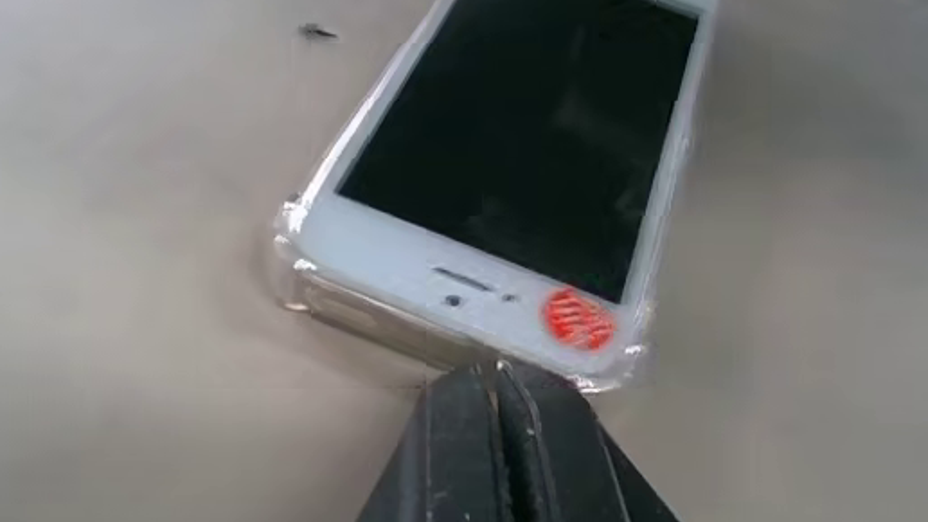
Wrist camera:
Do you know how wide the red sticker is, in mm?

11

